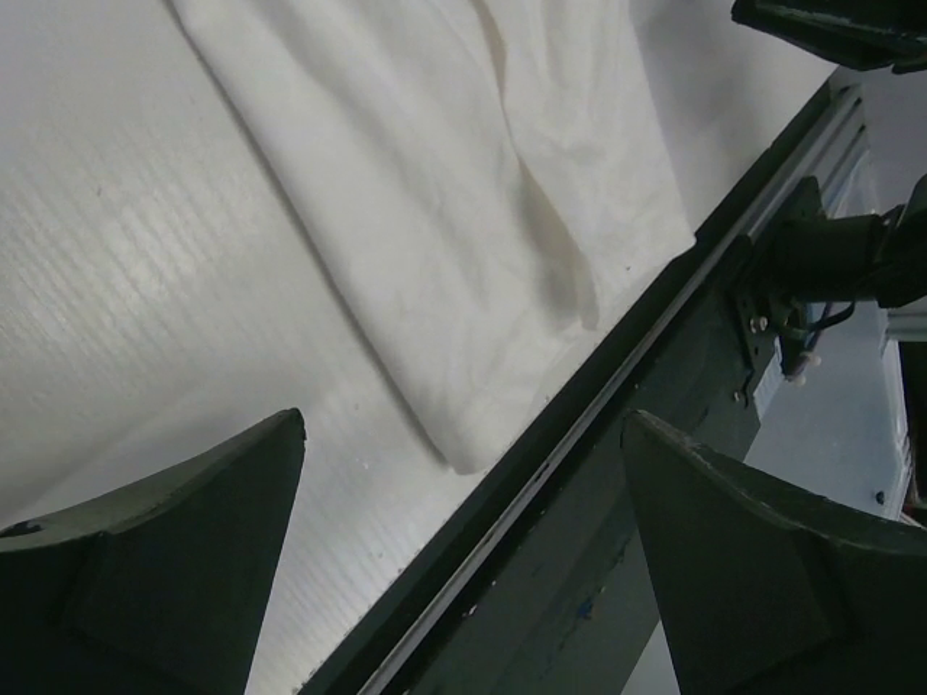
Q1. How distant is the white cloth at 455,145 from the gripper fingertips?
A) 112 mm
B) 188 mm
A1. A) 112 mm

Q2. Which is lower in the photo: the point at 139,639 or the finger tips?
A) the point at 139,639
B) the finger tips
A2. A) the point at 139,639

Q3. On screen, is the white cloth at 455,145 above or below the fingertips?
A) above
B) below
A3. A) above

